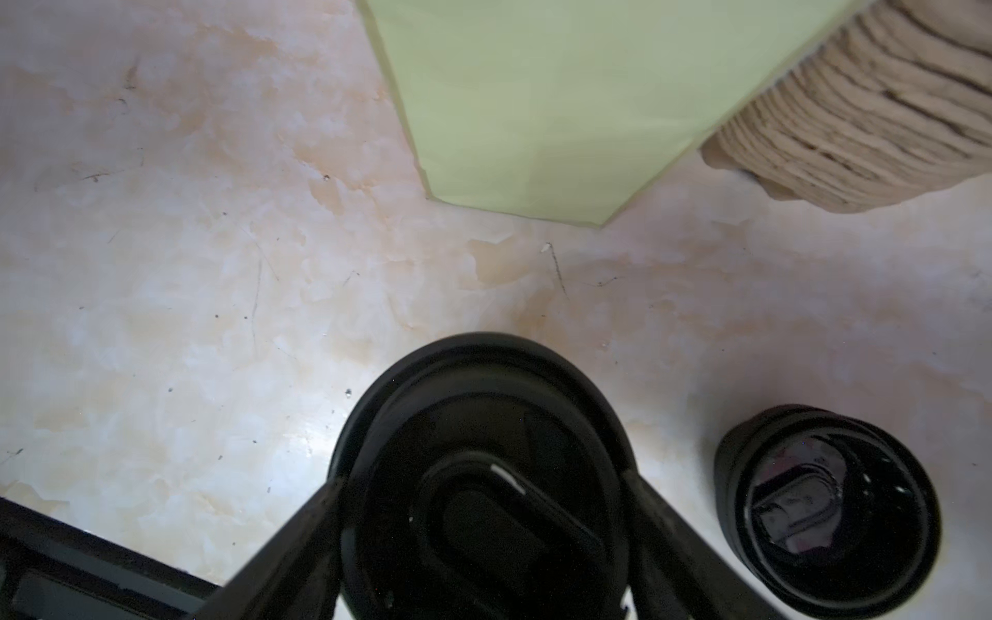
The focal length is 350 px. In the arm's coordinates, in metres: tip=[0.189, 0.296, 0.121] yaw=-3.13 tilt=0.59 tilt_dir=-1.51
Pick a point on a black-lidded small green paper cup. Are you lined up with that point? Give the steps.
Black-lidded small green paper cup: pixel (471, 396)
Where the gripper would land: (477, 492)
Offset right in the picture ≈ -0.002 m
Offset up in the picture ≈ 0.024 m
Picture right, in the arm's axes = (cos(yaw), sin(yaw)) = (cos(-3.13), sin(-3.13)) = (-1.000, -0.012)
Picture up, in the arm's axes = (-sin(yaw), cos(yaw)) = (0.012, -1.000)
Move = offset right × picture right + offset up × picture up = -0.002 × (-1.000, -0.012) + 0.024 × (0.012, -1.000) = (0.002, -0.024) m
New position = tip + move = (0.189, 0.296) + (0.002, -0.024) = (0.191, 0.272) m
Distance to move = √(0.002² + (-0.024)²) = 0.024 m
Lined up (within 0.02 m)? 0.024 ≥ 0.02, so no
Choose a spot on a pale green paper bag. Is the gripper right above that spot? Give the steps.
Pale green paper bag: pixel (536, 96)
Where the gripper would land: (477, 492)
Offset right in the picture ≈ 0.018 m
Offset up in the picture ≈ 0.103 m
Picture right, in the arm's axes = (cos(yaw), sin(yaw)) = (cos(-3.13), sin(-3.13)) = (-1.000, -0.012)
Picture up, in the arm's axes = (-sin(yaw), cos(yaw)) = (0.012, -1.000)
Move = offset right × picture right + offset up × picture up = 0.018 × (-1.000, -0.012) + 0.103 × (0.012, -1.000) = (-0.017, -0.103) m
New position = tip + move = (0.189, 0.296) + (-0.017, -0.103) = (0.172, 0.193) m
Distance to move = √((-0.017)² + (-0.103)²) = 0.104 m
Lined up (within 0.02 m)? 0.104 ≥ 0.02, so no
